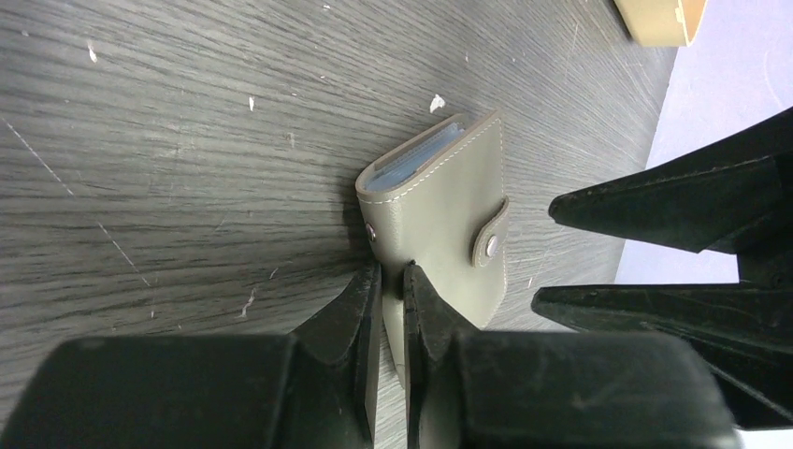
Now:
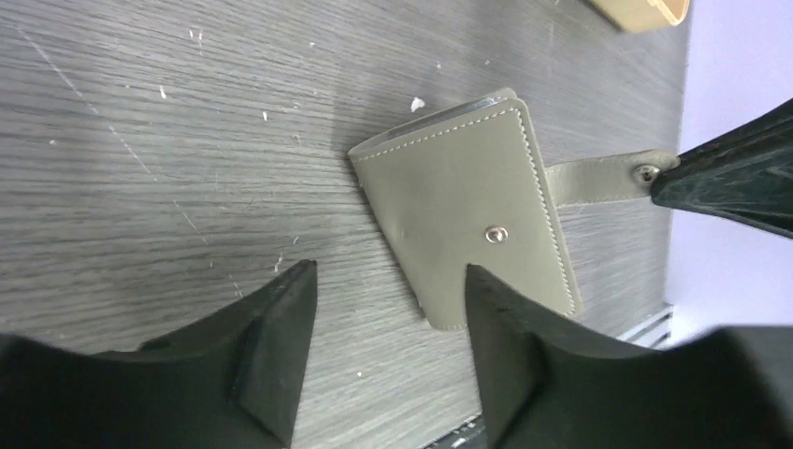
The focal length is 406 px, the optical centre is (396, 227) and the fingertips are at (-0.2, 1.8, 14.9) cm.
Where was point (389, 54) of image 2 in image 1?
[417, 36]
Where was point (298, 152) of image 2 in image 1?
[291, 156]
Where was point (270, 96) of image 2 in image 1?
[262, 76]
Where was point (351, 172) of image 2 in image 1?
[352, 192]
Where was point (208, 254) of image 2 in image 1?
[148, 300]
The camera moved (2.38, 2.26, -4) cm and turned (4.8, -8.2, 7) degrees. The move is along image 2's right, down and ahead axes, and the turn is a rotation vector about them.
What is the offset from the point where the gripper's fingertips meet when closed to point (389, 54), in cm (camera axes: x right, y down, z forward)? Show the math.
In image 1: (417, 36)
Lens distortion: small
Without the rotation = (417, 36) rotated by (-4.8, 8.2, -7) degrees = (453, 69)
Shift in x = 453 - 389 = 64 px
Pixels from centre = 453 - 396 = 57 px
Depth = (focal length * move right - pixels from centre * move ahead) / shift = (406 * 2.38 - 57 * (-4)) / 64 = (966.28 - (-228)) / 64 = 1194.28 / 64 = 18.7 cm
Right of the camera = (x - centre x) * depth / focal length = (389 - 396) * 18.7 / 406 = -0.3 cm
Down from the camera = (y - centre y) * depth / focal length = (54 - 227) * 18.7 / 406 = -8.0 cm
Offset = (right, down, depth) - fingertips = (-0.3, -8.0, 18.7) - (-0.2, 1.8, 14.9) = (-0.1, -9.8, 3.8) cm
Between the fingers? no
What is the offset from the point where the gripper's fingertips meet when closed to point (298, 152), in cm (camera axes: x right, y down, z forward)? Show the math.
In image 1: (291, 156)
Lens distortion: small
Without the rotation = (291, 156) rotated by (-4.8, 8.2, -7) degrees = (346, 201)
Shift in y = 201 - 152 = 49 px
Pixels from centre = 201 - 227 = -26 px
Depth = (focal length * move down - pixels from centre * move ahead) / shift = (406 * 2.26 - (-26) * (-4)) / 49 = (917.56 - 104) / 49 = 813.56 / 49 = 16.6 cm
Right of the camera = (x - centre x) * depth / focal length = (298 - 396) * 16.6 / 406 = -4.0 cm
Down from the camera = (y - centre y) * depth / focal length = (152 - 227) * 16.6 / 406 = -3.1 cm
Offset = (right, down, depth) - fingertips = (-4.0, -3.1, 16.6) - (-0.2, 1.8, 14.9) = (-3.8, -4.9, 1.7) cm
Between the fingers? no
